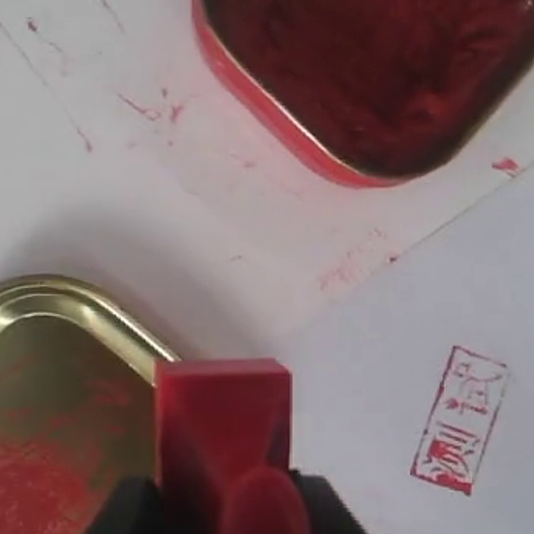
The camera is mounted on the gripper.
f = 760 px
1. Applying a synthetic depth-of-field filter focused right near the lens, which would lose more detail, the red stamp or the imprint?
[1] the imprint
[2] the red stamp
1
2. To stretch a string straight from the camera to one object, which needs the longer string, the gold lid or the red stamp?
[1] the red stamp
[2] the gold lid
2
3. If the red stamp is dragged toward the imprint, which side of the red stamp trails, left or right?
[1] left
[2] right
1
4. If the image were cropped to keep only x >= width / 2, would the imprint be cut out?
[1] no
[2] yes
1
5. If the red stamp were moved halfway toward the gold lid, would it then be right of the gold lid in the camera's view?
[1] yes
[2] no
1
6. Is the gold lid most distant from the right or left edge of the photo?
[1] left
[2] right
2
